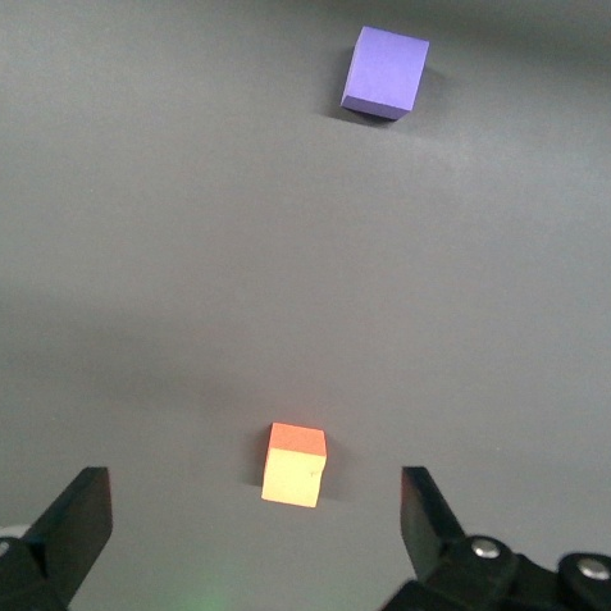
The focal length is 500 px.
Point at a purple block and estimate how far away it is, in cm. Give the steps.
Location: (386, 72)
Endpoints: (350, 66), (418, 83)
Size in pixels = √((418 − 350)² + (83 − 66)²) = 70 px
Real size ≈ 6.4 cm
Distance from the camera = focal length × real size ÷ size in pixels = 500 × 6.4 ÷ 70 = 45.7 cm
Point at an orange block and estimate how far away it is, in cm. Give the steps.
Location: (295, 464)
Endpoints: (288, 503), (301, 427)
Size in pixels = √((301 − 288)² + (503 − 427)²) = 77 px
Real size ≈ 8.2 cm
Distance from the camera = focal length × real size ÷ size in pixels = 500 × 8.2 ÷ 77 = 53.2 cm
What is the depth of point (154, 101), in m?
0.51
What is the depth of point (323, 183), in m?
0.52
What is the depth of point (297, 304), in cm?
54.6
